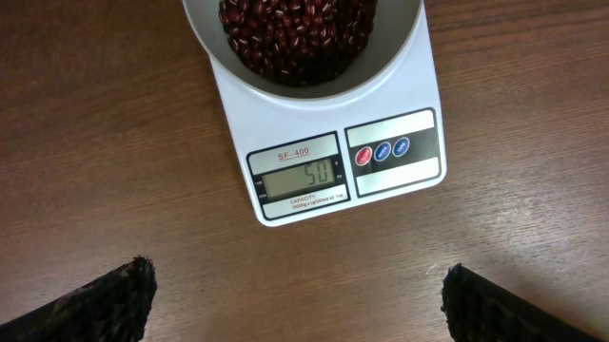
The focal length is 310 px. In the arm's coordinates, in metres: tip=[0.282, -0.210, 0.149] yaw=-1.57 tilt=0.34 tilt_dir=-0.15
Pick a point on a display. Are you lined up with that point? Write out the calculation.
Display: at (307, 177)
Going straight down, the gripper lands at: (293, 193)
Error right in the picture ≈ 0.010 m
Error up in the picture ≈ 0.013 m
Picture right, in the arm's axes = (cos(yaw), sin(yaw)) = (cos(-1.57), sin(-1.57)) = (0.001, -1.000)
Picture up, in the arm's axes = (-sin(yaw), cos(yaw)) = (1.000, 0.001)
Move = error right × picture right + error up × picture up = 0.010 × (0.001, -1.000) + 0.013 × (1.000, 0.001) = (0.013, -0.010) m
Target = tip + move = (0.282, -0.210) + (0.013, -0.010) = (0.295, -0.220) m
Length of the move = √(0.013² + (-0.010)²) = 0.016 m
Lined up (within 0.02 m)? 0.016 < 0.02, so yes
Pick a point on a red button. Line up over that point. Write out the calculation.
Red button: at (364, 153)
Going straight down, the gripper lands at: (293, 193)
Error right in the picture ≈ 0.052 m
Error up in the picture ≈ 0.031 m
Picture right, in the arm's axes = (cos(yaw), sin(yaw)) = (cos(-1.57), sin(-1.57)) = (0.001, -1.000)
Picture up, in the arm's axes = (-sin(yaw), cos(yaw)) = (1.000, 0.001)
Move = error right × picture right + error up × picture up = 0.052 × (0.001, -1.000) + 0.031 × (1.000, 0.001) = (0.031, -0.052) m
Target = tip + move = (0.282, -0.210) + (0.031, -0.052) = (0.313, -0.262) m
Length of the move = √(0.031² + (-0.052)²) = 0.061 m
Lined up before the move (within 0.02 m)? 0.061 ≥ 0.02, so no
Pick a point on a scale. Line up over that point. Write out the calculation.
Scale: at (339, 142)
Going straight down, the gripper lands at: (293, 193)
Error right in the picture ≈ 0.033 m
Error up in the picture ≈ 0.039 m
Picture right, in the arm's axes = (cos(yaw), sin(yaw)) = (cos(-1.57), sin(-1.57)) = (0.001, -1.000)
Picture up, in the arm's axes = (-sin(yaw), cos(yaw)) = (1.000, 0.001)
Move = error right × picture right + error up × picture up = 0.033 × (0.001, -1.000) + 0.039 × (1.000, 0.001) = (0.039, -0.033) m
Target = tip + move = (0.282, -0.210) + (0.039, -0.033) = (0.321, -0.243) m
Length of the move = √(0.039² + (-0.033)²) = 0.051 m
Lined up before the move (within 0.02 m)? 0.051 ≥ 0.02, so no
